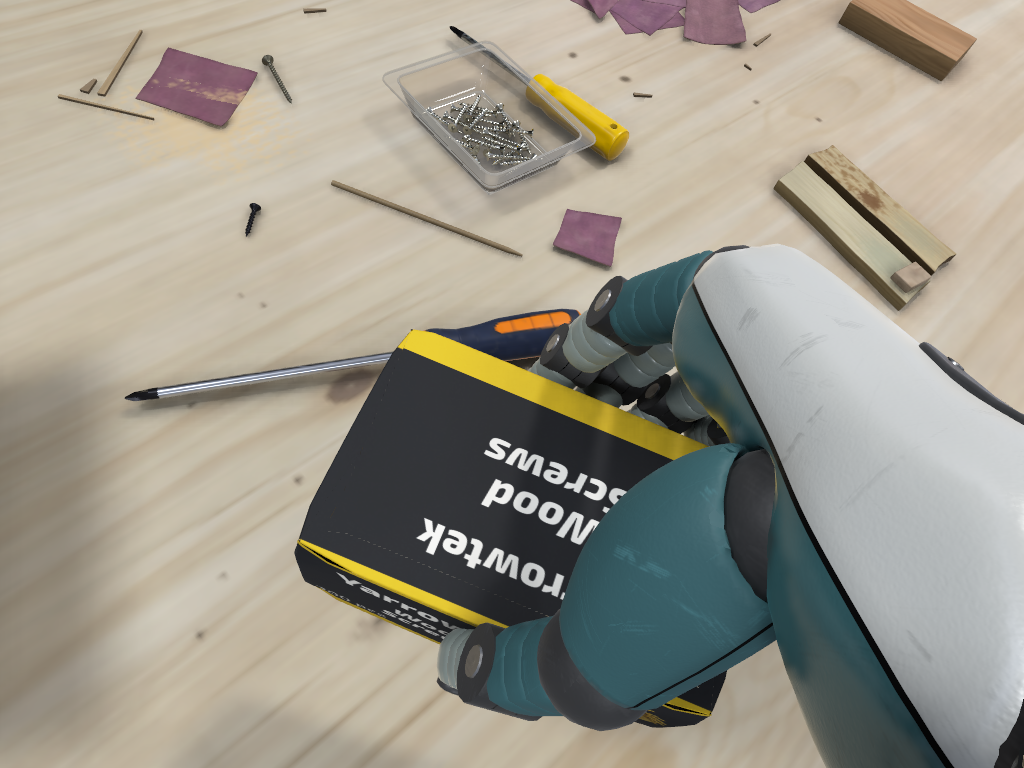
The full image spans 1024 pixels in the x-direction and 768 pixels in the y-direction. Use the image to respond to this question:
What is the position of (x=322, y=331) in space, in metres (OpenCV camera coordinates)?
(-0.113, -0.031, 0.413)

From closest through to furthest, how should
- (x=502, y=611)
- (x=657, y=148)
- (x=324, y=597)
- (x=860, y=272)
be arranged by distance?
(x=502, y=611)
(x=324, y=597)
(x=860, y=272)
(x=657, y=148)

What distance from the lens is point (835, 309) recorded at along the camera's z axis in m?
0.108

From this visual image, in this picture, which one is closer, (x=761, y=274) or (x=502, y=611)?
(x=761, y=274)

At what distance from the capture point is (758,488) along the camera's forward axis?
0.307 ft

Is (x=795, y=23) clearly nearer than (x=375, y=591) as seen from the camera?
No

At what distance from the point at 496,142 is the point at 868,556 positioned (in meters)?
0.477

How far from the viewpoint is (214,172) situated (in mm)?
465

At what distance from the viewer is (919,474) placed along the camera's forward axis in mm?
75

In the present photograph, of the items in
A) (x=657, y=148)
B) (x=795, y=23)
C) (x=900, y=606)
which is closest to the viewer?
(x=900, y=606)

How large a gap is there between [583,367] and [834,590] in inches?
4.85

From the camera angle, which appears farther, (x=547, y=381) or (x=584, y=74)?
(x=584, y=74)

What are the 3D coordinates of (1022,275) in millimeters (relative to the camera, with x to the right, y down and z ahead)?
(394, -84, 536)

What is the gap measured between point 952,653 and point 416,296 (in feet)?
1.292

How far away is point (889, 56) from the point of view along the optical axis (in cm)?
67.5

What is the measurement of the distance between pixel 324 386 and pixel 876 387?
341 mm

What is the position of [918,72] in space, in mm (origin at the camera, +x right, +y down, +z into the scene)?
(391, -300, 668)

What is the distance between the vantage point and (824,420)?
0.291 feet

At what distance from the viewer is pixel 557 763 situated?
31.2 centimetres

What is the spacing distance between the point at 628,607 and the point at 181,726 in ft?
0.906

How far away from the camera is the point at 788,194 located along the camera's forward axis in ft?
1.754

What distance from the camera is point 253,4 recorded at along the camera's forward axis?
566 mm

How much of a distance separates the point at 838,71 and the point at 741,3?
0.120 metres
